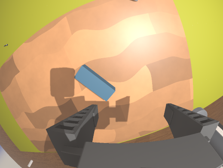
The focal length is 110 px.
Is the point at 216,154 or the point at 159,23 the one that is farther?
the point at 159,23

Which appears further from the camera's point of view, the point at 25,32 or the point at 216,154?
the point at 25,32

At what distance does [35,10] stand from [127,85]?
0.954 ft

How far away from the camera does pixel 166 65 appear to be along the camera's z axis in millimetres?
206

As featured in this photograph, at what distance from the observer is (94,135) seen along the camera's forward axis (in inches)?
10.43

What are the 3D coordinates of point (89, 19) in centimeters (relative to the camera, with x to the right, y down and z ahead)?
(-4.4, -12.7, 18.2)

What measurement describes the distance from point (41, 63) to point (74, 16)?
0.13 m

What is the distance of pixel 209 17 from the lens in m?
0.16

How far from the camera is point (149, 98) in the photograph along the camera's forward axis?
22.9 centimetres

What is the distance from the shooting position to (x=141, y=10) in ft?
0.57

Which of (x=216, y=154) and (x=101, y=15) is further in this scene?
(x=101, y=15)

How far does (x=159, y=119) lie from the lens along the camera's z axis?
9.71 inches

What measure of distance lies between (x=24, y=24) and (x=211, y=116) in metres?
2.33

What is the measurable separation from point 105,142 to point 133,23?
304 mm

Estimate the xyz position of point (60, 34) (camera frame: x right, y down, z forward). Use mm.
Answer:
(-108, -103, 190)

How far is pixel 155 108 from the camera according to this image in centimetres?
23.7

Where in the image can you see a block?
(95, 82)

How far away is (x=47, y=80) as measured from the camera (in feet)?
0.72
